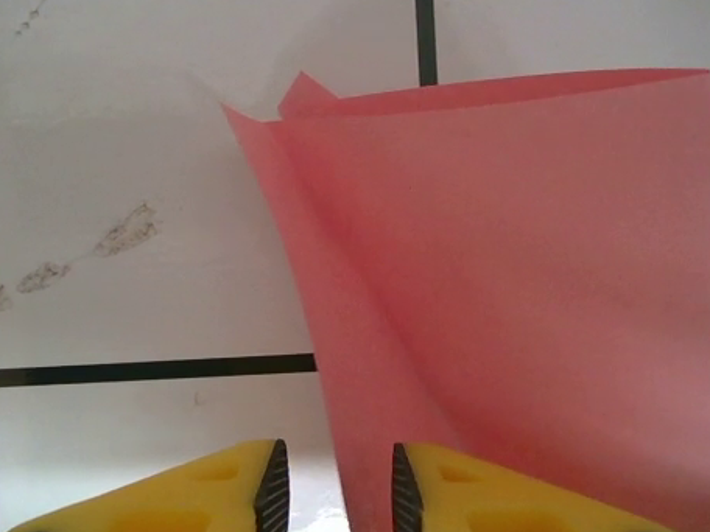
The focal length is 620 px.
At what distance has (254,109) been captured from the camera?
5.05 inches

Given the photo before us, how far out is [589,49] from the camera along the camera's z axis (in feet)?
0.429

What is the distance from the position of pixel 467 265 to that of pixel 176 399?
0.222ft

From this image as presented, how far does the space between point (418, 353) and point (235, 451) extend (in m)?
0.054

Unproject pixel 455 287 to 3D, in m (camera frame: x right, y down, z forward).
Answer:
(0.020, 0.004, 0.127)

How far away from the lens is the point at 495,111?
128 mm

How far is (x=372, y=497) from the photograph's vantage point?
13.2 cm

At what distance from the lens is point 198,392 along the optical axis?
13.1 cm

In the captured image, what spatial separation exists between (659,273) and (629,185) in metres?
0.020

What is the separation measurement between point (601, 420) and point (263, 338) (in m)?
0.073

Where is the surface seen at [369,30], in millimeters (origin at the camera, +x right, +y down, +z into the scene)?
(3, -50, 128)

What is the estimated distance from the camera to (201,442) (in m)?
0.132

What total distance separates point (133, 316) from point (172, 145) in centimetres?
3.7

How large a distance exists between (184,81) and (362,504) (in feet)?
0.320

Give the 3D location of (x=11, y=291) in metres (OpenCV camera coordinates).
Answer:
(-0.073, 0.006, 0.128)

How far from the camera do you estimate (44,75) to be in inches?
4.95

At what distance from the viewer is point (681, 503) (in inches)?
5.32

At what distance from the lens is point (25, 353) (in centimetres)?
12.9
